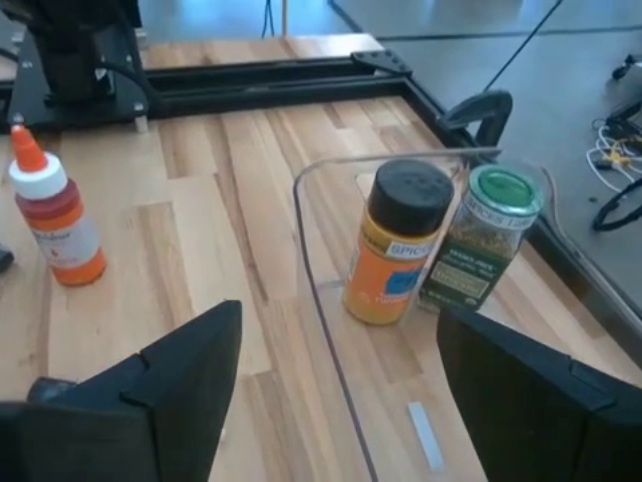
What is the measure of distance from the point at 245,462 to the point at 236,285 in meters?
0.12

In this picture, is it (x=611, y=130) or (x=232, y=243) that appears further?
(x=611, y=130)

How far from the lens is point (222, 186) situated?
394 millimetres

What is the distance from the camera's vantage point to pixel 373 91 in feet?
1.74

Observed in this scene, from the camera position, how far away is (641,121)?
2.32m

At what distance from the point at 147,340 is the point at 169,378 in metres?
0.24

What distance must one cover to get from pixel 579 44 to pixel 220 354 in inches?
147.28

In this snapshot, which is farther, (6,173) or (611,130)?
(611,130)

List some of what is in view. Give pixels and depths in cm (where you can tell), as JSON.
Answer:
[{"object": "orange spice jar", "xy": [399, 241], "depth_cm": 24.6}, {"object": "clear bin", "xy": [327, 268]}]

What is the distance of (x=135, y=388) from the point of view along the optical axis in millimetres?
61

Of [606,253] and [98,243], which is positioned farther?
[606,253]

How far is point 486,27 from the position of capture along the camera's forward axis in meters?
3.10

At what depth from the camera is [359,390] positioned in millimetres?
278

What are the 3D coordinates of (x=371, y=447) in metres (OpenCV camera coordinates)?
(0.029, 0.122, 0.255)

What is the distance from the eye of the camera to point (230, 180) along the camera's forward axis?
40.3 cm

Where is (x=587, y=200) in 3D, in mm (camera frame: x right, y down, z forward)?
(1121, -172, 1845)

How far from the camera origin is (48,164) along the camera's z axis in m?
0.25

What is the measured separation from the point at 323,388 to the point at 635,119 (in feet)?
9.01
